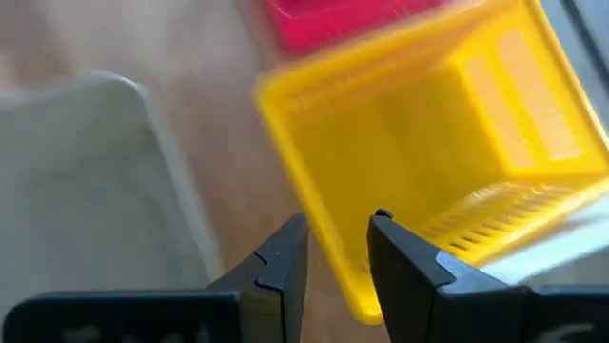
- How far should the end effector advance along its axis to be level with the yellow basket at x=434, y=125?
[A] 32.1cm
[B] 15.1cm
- B
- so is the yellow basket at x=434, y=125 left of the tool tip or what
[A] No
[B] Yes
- A
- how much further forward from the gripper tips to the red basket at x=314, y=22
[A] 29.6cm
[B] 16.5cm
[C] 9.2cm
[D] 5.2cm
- B
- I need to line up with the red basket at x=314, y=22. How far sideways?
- 0.7cm left
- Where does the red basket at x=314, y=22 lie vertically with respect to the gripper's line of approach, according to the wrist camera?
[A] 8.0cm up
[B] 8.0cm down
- A
